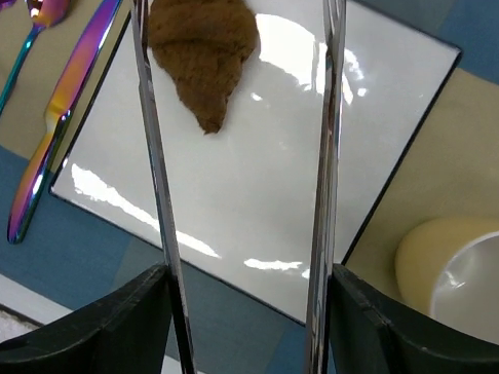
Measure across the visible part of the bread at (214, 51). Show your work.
True size ≈ 6.5 cm
Opposite edges: (152, 51), (253, 51)
Size in pixels = 253 - 152 = 101 px
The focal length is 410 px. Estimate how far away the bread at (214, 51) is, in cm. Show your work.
Distance from the camera = focal length * true size / size in pixels = 410 * 6.5 / 101 = 26.4 cm
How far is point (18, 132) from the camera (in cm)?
30.9
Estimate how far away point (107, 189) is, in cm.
30.2
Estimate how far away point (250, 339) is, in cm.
31.6
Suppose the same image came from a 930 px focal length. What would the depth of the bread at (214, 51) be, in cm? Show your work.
Distance from the camera = focal length * true size / size in pixels = 930 * 6.5 / 101 = 59.9 cm
